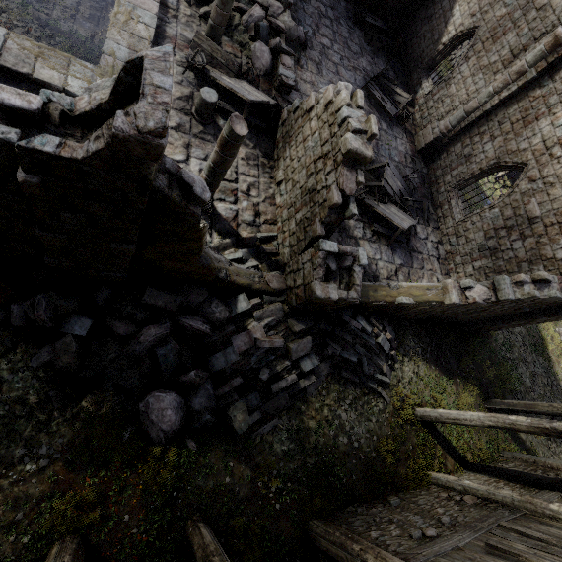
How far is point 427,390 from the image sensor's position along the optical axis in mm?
12145

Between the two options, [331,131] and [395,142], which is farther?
[395,142]

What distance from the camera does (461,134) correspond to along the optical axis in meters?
16.1

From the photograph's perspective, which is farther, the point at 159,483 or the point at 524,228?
the point at 524,228

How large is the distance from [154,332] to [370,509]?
749 centimetres

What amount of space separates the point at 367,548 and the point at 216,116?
13.0m

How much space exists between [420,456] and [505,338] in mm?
9767

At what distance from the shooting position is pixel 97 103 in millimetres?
3894

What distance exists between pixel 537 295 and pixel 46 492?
45.0 ft

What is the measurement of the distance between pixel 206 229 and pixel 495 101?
15.8m

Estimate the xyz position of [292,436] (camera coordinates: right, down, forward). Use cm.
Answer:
(30, 427, 857)

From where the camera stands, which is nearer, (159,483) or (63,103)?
(63,103)

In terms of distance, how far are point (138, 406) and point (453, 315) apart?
11.6m

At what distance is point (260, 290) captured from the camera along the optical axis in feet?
28.3

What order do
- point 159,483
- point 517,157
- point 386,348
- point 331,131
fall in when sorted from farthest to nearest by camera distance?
point 517,157
point 386,348
point 331,131
point 159,483

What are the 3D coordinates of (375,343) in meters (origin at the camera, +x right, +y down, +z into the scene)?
(3.20, 2.15, 10.79)

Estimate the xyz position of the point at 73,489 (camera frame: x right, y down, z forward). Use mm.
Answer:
(-3950, 3970, 5852)

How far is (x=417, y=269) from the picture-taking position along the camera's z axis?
14352mm

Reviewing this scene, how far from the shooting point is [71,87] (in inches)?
340

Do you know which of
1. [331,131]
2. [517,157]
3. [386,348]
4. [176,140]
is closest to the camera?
[331,131]

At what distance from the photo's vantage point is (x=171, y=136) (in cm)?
1017

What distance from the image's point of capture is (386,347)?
434 inches

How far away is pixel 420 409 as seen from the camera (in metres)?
11.2
